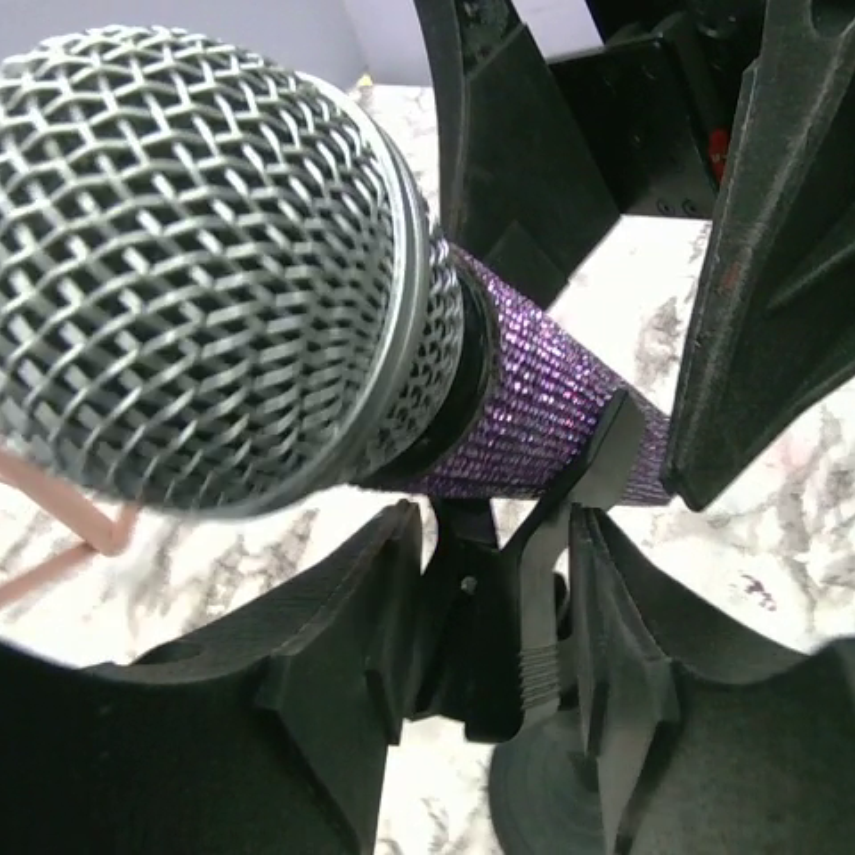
Need depth of the purple microphone at column 218, row 316 from the camera. Answer in metres.
The camera is 0.056 m from the purple microphone at column 218, row 316.
What's the lateral misalignment of the purple microphone at column 218, row 316 relative to the jaws, in metres?
Maybe 0.018 m left.
